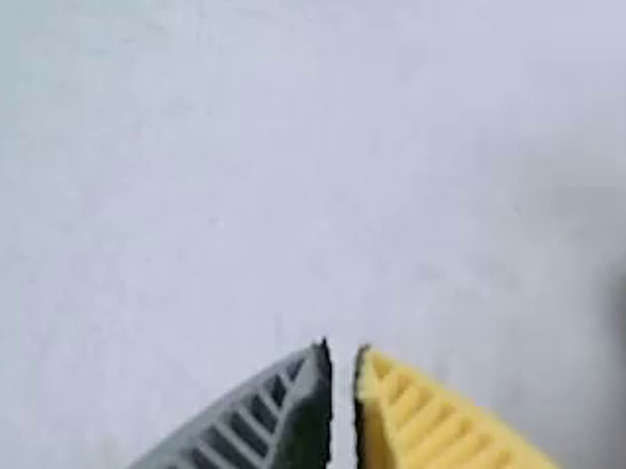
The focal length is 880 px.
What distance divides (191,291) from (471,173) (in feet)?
0.339

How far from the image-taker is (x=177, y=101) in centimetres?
36.5

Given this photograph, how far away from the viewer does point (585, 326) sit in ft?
0.835

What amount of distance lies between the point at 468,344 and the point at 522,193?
0.065 metres

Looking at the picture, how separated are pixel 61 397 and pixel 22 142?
13.0cm

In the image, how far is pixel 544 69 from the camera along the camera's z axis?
33.7 cm

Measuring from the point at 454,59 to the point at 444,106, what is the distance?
0.097 ft

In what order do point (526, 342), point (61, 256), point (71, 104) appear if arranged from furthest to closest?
point (71, 104) → point (61, 256) → point (526, 342)

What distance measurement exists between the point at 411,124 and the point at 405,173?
2.7 centimetres

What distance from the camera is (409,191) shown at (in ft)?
1.001

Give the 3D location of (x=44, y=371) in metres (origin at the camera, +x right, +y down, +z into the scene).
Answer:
(-0.081, 0.041, 0.281)

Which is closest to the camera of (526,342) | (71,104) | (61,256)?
(526,342)

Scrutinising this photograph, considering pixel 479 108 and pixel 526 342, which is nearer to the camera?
pixel 526 342

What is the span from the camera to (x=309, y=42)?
37.7 cm

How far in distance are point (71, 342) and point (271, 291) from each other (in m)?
0.064

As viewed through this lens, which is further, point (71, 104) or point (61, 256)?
point (71, 104)

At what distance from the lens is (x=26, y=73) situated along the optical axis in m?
0.397

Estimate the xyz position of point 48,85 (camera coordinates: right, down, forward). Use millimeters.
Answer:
(-112, -64, 389)

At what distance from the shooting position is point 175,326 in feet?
0.931

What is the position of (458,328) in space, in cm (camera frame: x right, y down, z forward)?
(4.3, 2.8, 26.3)

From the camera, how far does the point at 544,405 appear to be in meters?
0.240

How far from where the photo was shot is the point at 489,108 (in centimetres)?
32.7

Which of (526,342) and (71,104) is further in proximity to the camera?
(71,104)
